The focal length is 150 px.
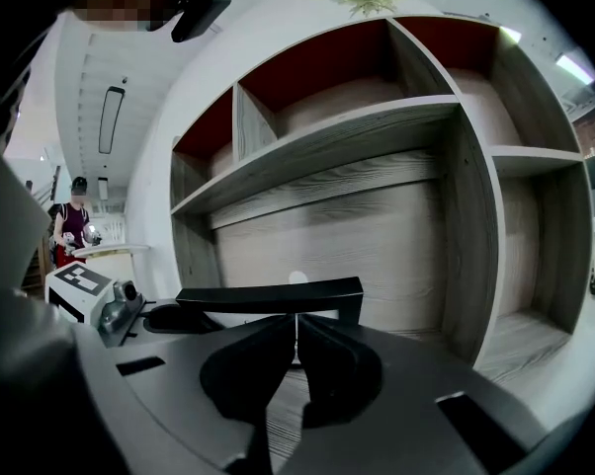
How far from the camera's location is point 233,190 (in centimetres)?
30.1

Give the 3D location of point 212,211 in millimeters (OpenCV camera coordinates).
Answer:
(-276, -85, 445)

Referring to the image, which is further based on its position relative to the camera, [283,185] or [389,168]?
[283,185]

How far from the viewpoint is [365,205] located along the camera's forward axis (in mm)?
263

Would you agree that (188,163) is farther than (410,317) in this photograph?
Yes

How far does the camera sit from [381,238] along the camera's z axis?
0.840 ft

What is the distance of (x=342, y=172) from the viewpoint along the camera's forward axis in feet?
0.860

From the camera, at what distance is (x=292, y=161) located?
225mm

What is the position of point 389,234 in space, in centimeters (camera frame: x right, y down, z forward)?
(16.9, -0.6, 24.8)

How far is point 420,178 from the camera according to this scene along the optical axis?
0.207 meters

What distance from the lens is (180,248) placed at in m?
0.398

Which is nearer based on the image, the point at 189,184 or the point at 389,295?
the point at 389,295

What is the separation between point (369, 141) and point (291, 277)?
0.311m

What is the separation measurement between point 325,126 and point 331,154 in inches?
2.75

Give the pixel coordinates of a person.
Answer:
(73, 227)

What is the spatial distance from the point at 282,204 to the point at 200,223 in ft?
1.069

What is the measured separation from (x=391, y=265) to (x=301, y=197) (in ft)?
0.726

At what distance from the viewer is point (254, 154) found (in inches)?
7.87
